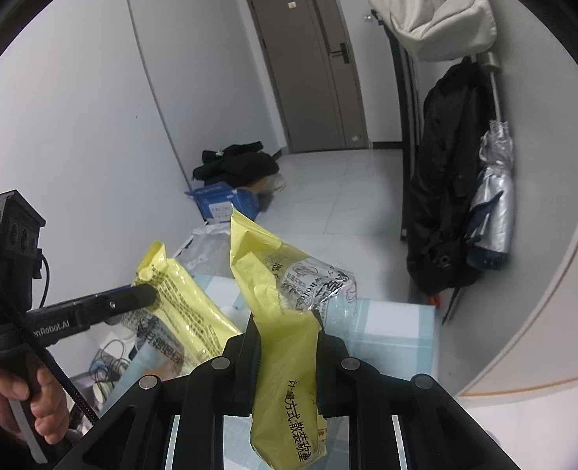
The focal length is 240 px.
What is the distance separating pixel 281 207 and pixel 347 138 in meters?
1.220

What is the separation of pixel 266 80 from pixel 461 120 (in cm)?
231.8

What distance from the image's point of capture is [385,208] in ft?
4.214

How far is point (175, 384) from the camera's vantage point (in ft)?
0.210

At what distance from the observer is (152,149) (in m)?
1.046

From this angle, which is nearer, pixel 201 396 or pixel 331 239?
pixel 201 396

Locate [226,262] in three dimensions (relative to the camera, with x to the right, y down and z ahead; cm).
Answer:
(-27.4, 11.6, 102.6)

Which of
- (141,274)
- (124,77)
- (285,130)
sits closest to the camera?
(141,274)

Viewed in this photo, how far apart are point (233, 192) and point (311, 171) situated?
88.8 centimetres

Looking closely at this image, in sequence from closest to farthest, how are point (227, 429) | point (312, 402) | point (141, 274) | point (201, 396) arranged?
point (201, 396) → point (312, 402) → point (141, 274) → point (227, 429)

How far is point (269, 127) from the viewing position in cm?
227.6

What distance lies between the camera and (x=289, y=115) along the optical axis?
89.89 inches

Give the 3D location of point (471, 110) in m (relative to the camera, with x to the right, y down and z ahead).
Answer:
(0.264, -0.188, 0.242)

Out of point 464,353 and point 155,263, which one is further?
point 464,353

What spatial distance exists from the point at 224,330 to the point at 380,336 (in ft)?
0.723

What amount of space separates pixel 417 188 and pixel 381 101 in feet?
6.627

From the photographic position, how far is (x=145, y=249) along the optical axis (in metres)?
1.039

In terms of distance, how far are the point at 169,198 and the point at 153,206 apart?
0.385 ft

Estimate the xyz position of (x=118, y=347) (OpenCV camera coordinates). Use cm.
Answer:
(-67.7, 43.1, 70.3)

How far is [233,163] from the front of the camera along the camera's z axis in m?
1.213

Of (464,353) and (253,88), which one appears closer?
(464,353)

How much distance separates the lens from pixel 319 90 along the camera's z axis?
2.023 metres

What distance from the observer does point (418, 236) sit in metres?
0.405
